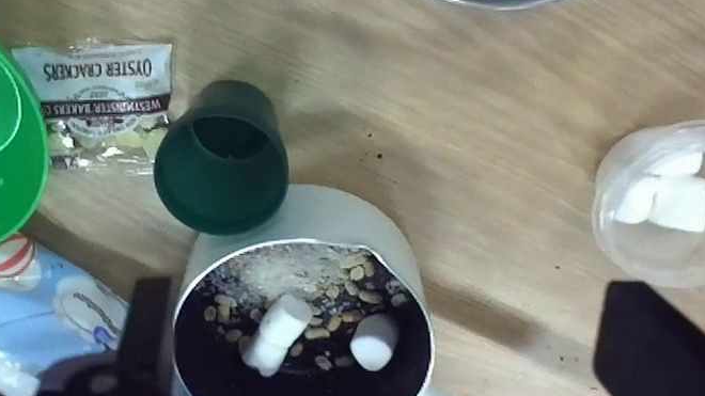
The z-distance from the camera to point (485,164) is 52cm.
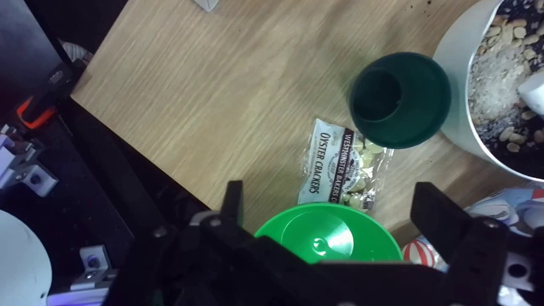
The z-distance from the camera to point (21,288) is 36cm.
